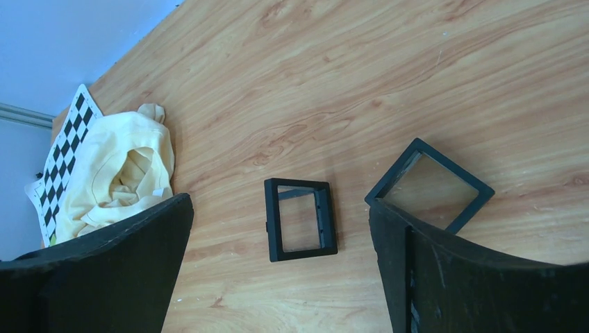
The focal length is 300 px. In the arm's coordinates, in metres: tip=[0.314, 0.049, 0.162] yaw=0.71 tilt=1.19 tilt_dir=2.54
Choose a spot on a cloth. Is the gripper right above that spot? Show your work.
Cloth: pixel (123, 169)
Where the gripper would land: (378, 216)
Gap right in the image ≈ -0.382 m
Gap up in the image ≈ 0.085 m
Image right, in the arm's axes = (cos(yaw), sin(yaw)) = (cos(0.71), sin(0.71)) = (0.758, 0.652)
Image up, in the arm's axes = (-sin(yaw), cos(yaw)) = (-0.652, 0.758)
Move = gap right · image right + gap up · image up = -0.382 · (0.758, 0.652) + 0.085 · (-0.652, 0.758) = (-0.345, -0.185) m
Goal = tip + move = (0.314, 0.049) + (-0.345, -0.185) = (-0.031, -0.136) m
Length of the move = √((-0.345)² + (-0.185)²) = 0.391 m
Lined up (within 0.02 m)? 0.391 ≥ 0.02, so no
